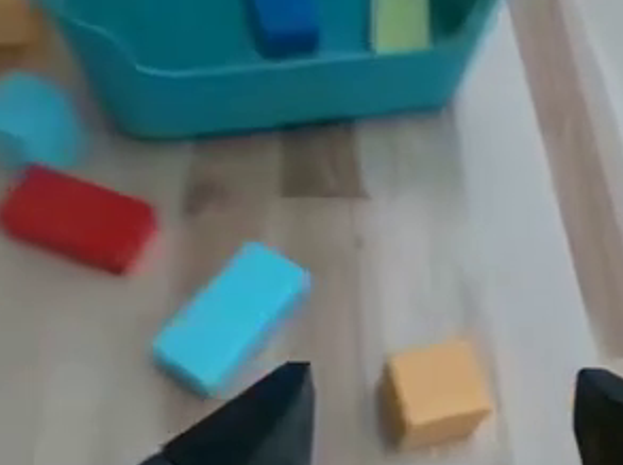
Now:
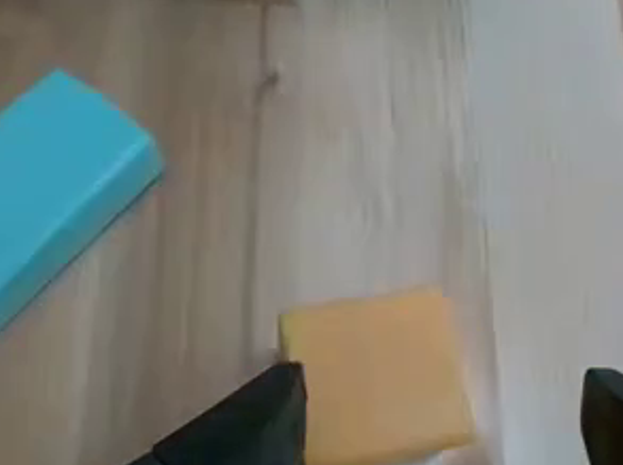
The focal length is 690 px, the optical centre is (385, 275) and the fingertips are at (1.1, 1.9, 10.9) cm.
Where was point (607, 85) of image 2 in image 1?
[549, 228]
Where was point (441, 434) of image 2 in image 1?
[474, 409]
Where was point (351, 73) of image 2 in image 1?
[404, 234]
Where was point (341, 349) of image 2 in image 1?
[419, 371]
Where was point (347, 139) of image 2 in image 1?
[404, 270]
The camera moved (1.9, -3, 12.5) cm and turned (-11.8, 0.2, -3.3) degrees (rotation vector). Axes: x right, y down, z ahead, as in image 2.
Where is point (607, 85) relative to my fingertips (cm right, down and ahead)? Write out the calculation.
Same point in image 1: (549, 228)
Lens distortion: small
Corrected for the turn = (549, 228) rotated by (11.8, -0.2, 3.3) degrees = (559, 91)
Disparity in x = 559 − 607 = -48 px
Pixels from centre = 559 − 385 = 174 px
Depth = (focal length × move right − pixels from centre × move ahead) ÷ disparity = (690 × 1.9 − 174 × 12.5) ÷ (-48) = (1311 − 2175) ÷ (-48) = -864 ÷ (-48) = 18.0 cm
Right of the camera = (x − centre x) × depth ÷ focal length = (607 − 385) × 18.0 ÷ 690 = 5.8 cm
Down from the camera = (y − centre y) × depth ÷ focal length = (85 − 275) × 18.0 ÷ 690 = -5.0 cm
From the fingertips = (right, down, depth) − fingertips = (5.8, -5.0, 18.0) − (1.1, 1.9, 10.9) = (4.7, -6.9, 7.1) cm
Between the fingers? no
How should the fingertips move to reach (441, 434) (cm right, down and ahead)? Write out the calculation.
Same point in image 1: (474, 409)
Lens distortion: small
Corrected for the turn = (474, 409) rotated by (11.8, -0.2, 3.3) degrees = (466, 270)
Disparity in y = 270 − 434 = -164 px
Pixels from centre = 270 − 275 = -5 px
Depth = (focal length × move down − pixels from centre × move ahead) ÷ disparity = (690 × (-3) − (-5) × 12.5) ÷ (-164) = (-2070 − (-62.5)) ÷ (-164) = -2007.5 ÷ (-164) = 12.2 cm
Right of the camera = (x − centre x) × depth ÷ focal length = (441 − 385) × 12.2 ÷ 690 = 1.0 cm
Down from the camera = (y − centre y) × depth ÷ focal length = (434 − 275) × 12.2 ÷ 690 = 2.8 cm
From the fingertips = (right, down, depth) − fingertips = (1.0, 2.8, 12.2) − (1.1, 1.9, 10.9) = (-0.1, 0.9, 1.3) cm
Between the fingers? maybe
